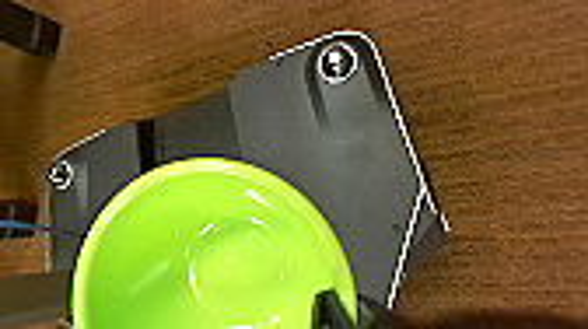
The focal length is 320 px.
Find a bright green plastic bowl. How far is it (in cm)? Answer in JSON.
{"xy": [211, 253], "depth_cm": 16.9}
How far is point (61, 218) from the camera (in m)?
0.59
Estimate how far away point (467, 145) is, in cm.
59.1
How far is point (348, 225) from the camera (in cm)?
39.1
